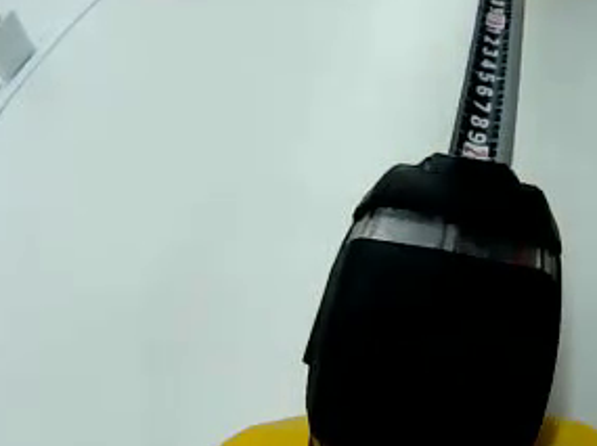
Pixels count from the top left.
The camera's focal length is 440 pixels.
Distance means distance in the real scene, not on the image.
distance between the point at (130, 361) and the point at (491, 141): 17.9 cm.
the point at (491, 141) depth from viewpoint: 17.4 cm.
shallower of the point at (262, 11) and the point at (585, 109): The point at (585, 109).
viewer distance to the point at (539, 86): 19.3 cm.
the point at (478, 82) z-depth: 19.0 cm.
